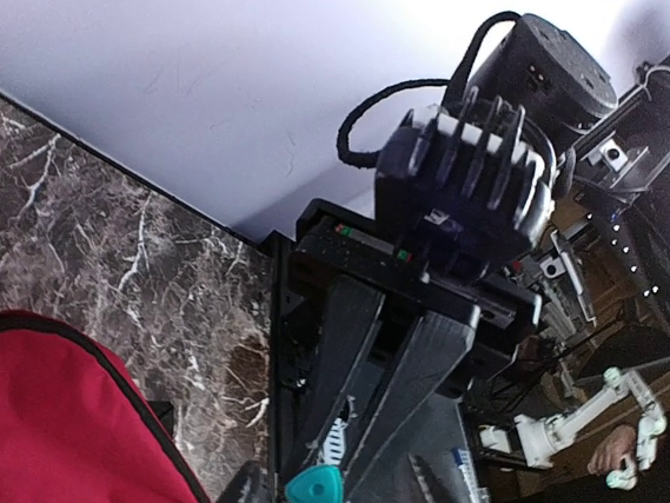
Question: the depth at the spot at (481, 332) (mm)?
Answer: 152 mm.

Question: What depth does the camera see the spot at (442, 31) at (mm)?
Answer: 527 mm.

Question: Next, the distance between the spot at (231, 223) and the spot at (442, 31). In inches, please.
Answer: 19 in.

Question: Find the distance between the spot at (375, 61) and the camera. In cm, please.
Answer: 55 cm.

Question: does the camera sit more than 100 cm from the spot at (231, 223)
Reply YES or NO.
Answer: NO.

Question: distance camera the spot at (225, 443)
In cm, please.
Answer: 41 cm.

